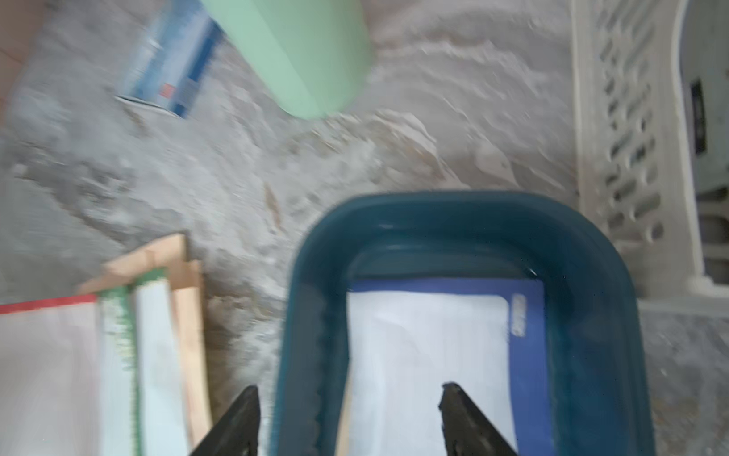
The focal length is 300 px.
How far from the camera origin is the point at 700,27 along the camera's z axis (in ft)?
0.47

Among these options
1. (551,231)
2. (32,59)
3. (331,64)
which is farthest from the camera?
(32,59)

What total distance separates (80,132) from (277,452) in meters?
0.48

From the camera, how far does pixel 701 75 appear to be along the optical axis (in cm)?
15.0

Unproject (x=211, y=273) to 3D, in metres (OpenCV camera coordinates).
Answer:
(-0.145, 0.040, 0.277)

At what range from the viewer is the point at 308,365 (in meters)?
0.18

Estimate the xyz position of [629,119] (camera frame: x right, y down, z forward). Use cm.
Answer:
(13.8, -5.3, 16.2)

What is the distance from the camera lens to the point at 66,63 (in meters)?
0.45

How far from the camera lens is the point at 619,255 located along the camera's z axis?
0.14m

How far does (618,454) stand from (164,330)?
30.1cm

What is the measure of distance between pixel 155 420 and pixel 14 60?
2.038 feet

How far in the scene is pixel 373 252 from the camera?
22.6cm

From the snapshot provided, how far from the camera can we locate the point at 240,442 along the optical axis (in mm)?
75

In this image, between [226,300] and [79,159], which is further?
[79,159]

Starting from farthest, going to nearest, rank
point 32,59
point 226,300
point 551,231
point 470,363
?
point 32,59 → point 226,300 → point 470,363 → point 551,231

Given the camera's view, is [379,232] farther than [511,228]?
Yes

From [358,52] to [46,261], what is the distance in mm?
435

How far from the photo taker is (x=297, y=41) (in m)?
0.20

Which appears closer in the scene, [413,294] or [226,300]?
[413,294]

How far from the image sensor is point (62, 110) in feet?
1.38

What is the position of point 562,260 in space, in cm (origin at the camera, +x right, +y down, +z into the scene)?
(11.3, 1.7, 17.6)

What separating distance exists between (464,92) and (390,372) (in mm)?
212

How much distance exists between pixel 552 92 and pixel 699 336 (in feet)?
0.56
